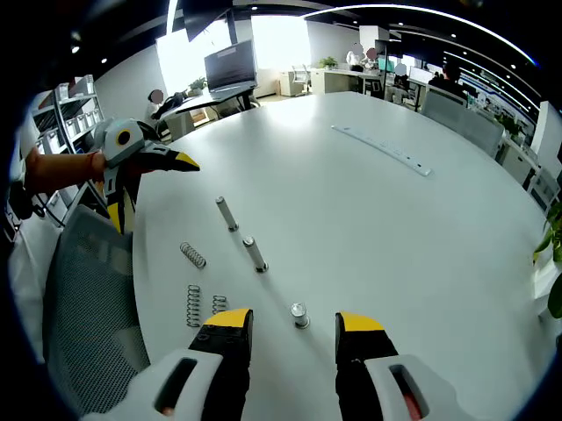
<question>Between the spot at pixel <293, 109> and the spot at pixel <197, 139>, which is further from where the shot was taken?</question>
<answer>Probably the spot at pixel <293, 109>.</answer>
<question>Depth estimate for the spot at pixel <218, 126>, please. I need it in cm.</question>
<answer>Its depth is about 59.7 cm.</answer>
<question>Note to self: check how much farther the spot at pixel <421, 144> is from the camera than the spot at pixel <406, 293>. I need it in cm.</question>
<answer>Around 23.3 cm deeper.</answer>
<question>what is distance of the spot at pixel <356, 273> to the camera
I need it in cm.</question>
<answer>Looks like 20.3 cm.</answer>
